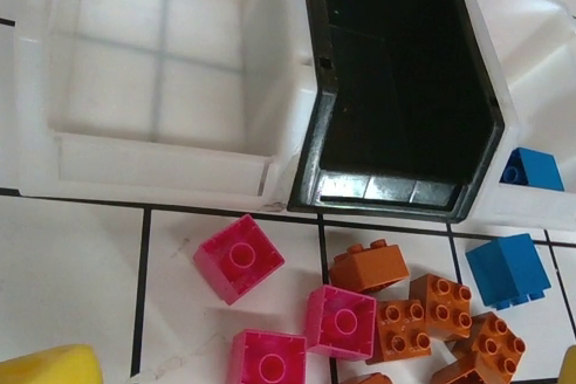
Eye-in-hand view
Horizontally speaking, is the blue brick at [509, 275] between the orange brick at [362, 269] and the left edge of the image?
Answer:
No
If a sideways scanning beam hits the blue brick at [509, 275] after the pink brick at [239, 255], is it travelling toward the right or left?
Answer:
Right
If a person described the pink brick at [239, 255] as being to the left of the orange brick at [362, 269] here, did they make an error?
Answer:
No
